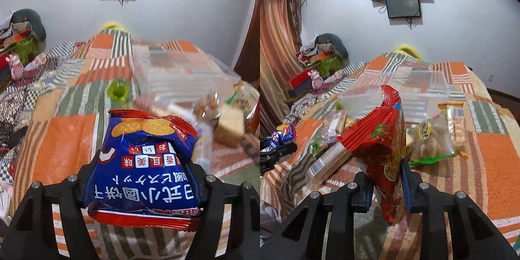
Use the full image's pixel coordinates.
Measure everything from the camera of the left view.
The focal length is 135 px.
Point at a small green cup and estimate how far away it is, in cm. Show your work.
Pixel: (118, 90)
Endpoints: (115, 102), (121, 79)
Apparent size = √((121 − 115)² + (102 − 79)²) = 24 px
Actual size ≈ 5.1 cm
Depth = focal length × actual size / apparent size = 135 × 5.1 / 24 = 28.7 cm
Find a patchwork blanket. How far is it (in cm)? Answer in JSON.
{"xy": [61, 142], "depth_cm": 21.1}
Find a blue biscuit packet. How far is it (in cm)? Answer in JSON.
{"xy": [144, 164], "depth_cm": 7.6}
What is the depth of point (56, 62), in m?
0.770
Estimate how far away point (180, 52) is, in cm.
71.5
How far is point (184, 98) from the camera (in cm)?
29.2
